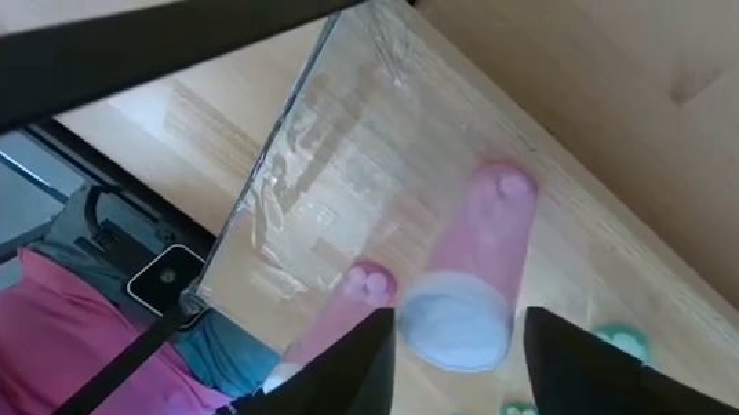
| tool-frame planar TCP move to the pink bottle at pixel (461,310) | 0.003 m to the left; 0.005 m up. |
